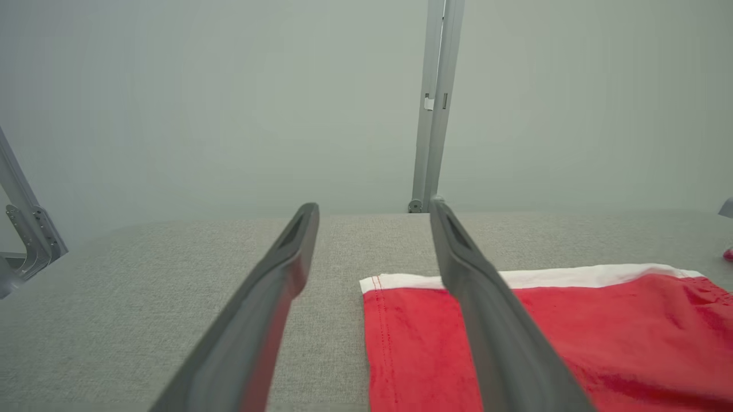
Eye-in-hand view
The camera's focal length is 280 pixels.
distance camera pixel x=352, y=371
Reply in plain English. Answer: The distance between the lens and pixel x=352, y=371 is 19.9 centimeters.
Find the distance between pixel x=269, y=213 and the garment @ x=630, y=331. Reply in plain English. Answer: Taking depth into account, pixel x=269, y=213 and the garment @ x=630, y=331 are 69.2 centimeters apart.
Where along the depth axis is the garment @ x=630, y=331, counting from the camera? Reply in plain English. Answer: From the viewpoint of this photo, the garment @ x=630, y=331 is 20.4 centimeters away.
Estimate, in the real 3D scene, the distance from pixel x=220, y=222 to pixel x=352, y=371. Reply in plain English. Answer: Measured in 3D, the distance from pixel x=220, y=222 to pixel x=352, y=371 is 28.8 centimeters.
